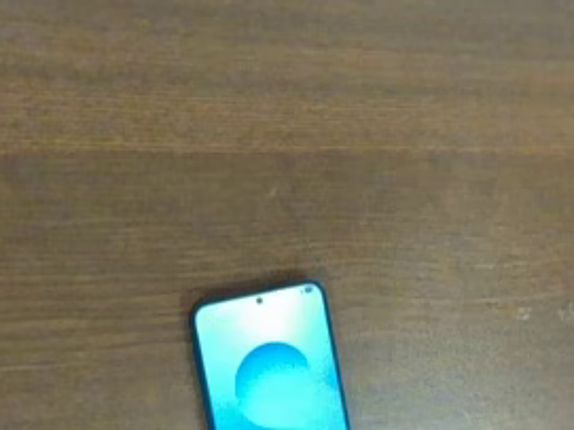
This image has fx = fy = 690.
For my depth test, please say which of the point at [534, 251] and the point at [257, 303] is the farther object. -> point at [534, 251]
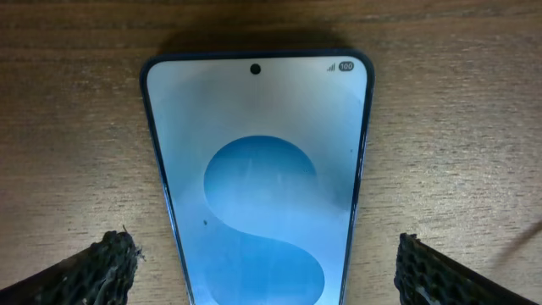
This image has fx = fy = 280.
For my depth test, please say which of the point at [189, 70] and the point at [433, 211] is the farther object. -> point at [433, 211]
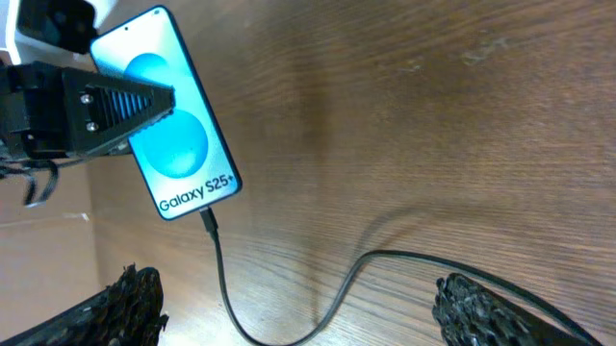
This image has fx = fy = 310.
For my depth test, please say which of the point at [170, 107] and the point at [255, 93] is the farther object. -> point at [255, 93]
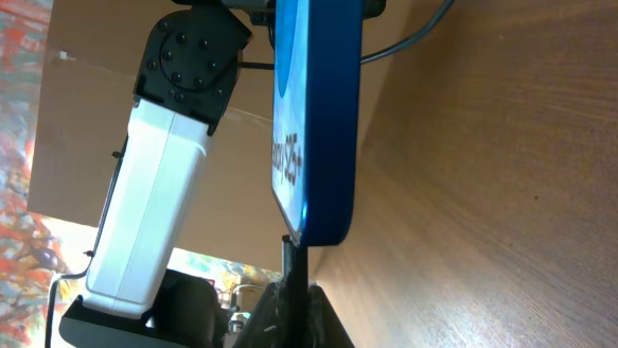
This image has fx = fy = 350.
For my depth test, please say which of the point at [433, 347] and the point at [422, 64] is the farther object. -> point at [422, 64]
